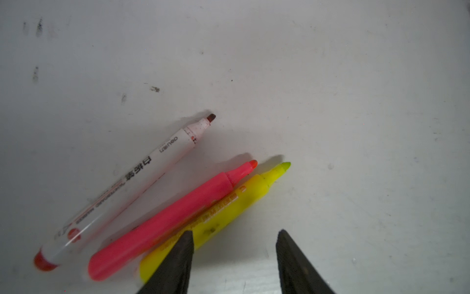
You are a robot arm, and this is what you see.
If you nudge a selection box from the pink marker at (x=149, y=234) to the yellow marker at (x=224, y=211) on this image using arrow keys, do you press left or right?

right

If the image were flipped left-to-right, on which side of the pink marker at (x=149, y=234) would the yellow marker at (x=224, y=211) be, right or left?

left

